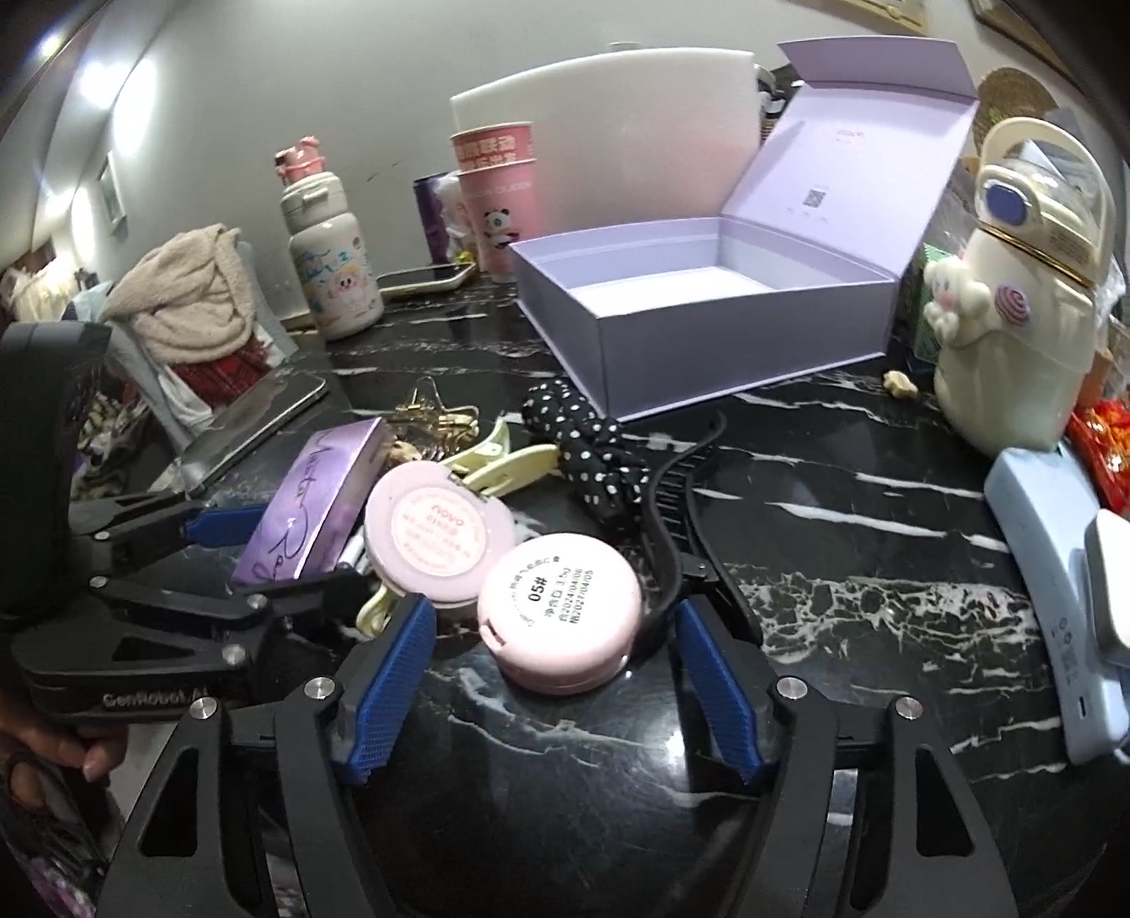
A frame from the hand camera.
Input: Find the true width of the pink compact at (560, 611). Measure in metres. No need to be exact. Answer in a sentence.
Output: The estimated width of the pink compact at (560, 611) is 0.05 meters.
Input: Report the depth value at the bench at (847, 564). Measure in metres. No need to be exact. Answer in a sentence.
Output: From where the picture was taken, the bench at (847, 564) is about 0.14 meters away.
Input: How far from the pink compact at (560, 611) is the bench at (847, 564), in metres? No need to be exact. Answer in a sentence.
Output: The distance from the bench at (847, 564) to the pink compact at (560, 611) is 0.11 meters.
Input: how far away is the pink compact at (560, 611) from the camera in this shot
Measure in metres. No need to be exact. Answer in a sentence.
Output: The distance from the camera to the pink compact at (560, 611) comes out to 0.12 meters.
